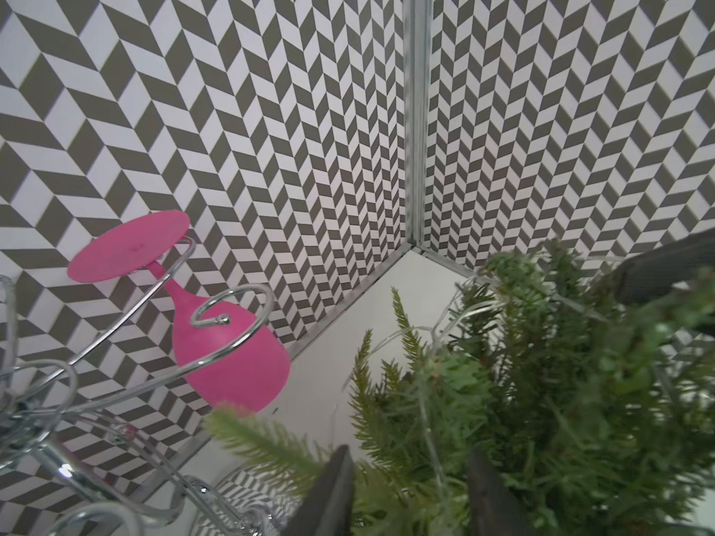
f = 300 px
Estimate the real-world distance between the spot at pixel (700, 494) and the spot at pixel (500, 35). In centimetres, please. About 49.9 centimeters apart.
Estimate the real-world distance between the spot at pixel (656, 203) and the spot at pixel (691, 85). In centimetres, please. About 13.6 centimeters apart.
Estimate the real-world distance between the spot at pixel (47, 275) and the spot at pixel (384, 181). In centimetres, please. About 50.5 centimeters apart.
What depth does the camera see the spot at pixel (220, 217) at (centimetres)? Approximately 39.6 centimeters.
